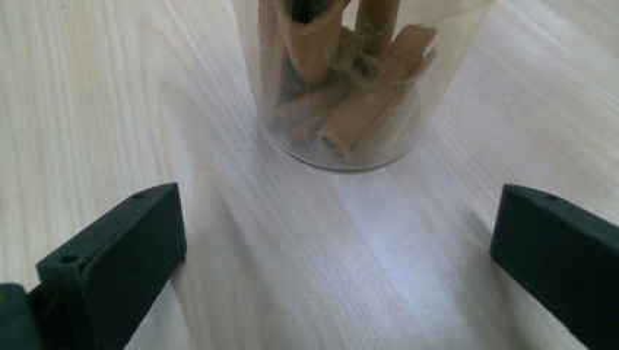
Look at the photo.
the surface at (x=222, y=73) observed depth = 130 mm.
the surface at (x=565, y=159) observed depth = 111 mm.
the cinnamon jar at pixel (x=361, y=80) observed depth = 78 mm.
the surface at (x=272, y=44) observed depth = 78 mm.
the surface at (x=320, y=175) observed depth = 108 mm.
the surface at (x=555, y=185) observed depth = 106 mm.
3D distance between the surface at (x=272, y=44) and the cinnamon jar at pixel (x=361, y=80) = 24 mm.
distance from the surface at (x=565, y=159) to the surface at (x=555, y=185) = 13 mm.
